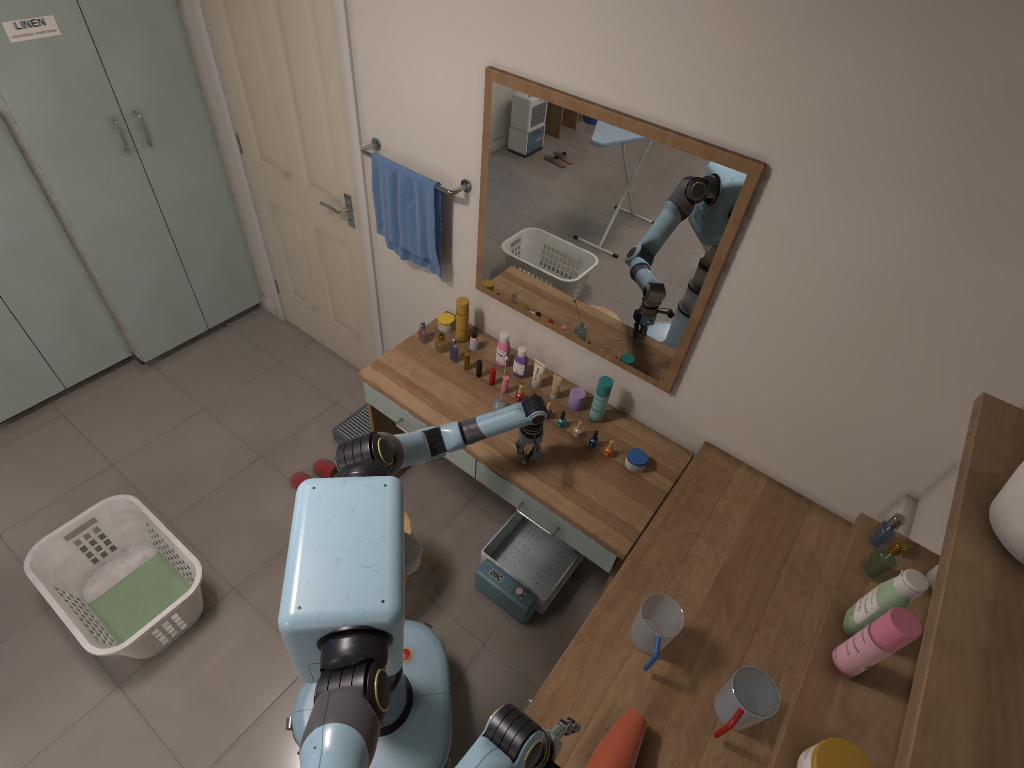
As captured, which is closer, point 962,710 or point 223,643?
point 962,710

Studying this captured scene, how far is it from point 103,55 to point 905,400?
9.626ft

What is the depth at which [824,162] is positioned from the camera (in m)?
1.197

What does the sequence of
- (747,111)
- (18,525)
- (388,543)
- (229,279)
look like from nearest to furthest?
(388,543)
(747,111)
(18,525)
(229,279)

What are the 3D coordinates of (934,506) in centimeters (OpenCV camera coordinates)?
(102.2, 29.6, 136.6)

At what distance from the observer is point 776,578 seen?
1.515m

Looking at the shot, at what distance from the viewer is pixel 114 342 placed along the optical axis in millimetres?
2842

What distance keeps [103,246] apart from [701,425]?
2607 mm

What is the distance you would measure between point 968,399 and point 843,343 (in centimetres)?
28.0

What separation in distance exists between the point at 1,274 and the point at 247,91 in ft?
4.131

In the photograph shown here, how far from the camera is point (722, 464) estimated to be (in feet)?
5.798

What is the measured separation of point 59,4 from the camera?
1.984 m

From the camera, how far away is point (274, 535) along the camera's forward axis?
239.5 centimetres

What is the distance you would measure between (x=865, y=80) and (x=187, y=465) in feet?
9.223

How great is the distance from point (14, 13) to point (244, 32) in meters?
0.710

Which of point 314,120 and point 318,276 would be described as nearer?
point 314,120

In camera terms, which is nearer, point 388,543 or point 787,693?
point 388,543

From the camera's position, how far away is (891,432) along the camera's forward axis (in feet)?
4.704

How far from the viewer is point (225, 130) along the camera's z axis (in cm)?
258.2

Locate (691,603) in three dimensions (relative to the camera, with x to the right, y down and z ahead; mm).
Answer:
(460, 563, 1447)

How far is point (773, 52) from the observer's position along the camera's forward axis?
1145 millimetres

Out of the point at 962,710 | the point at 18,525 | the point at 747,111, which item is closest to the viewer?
the point at 962,710

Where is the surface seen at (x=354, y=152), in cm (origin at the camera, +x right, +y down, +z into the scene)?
(-58.4, -85.8, 209.3)
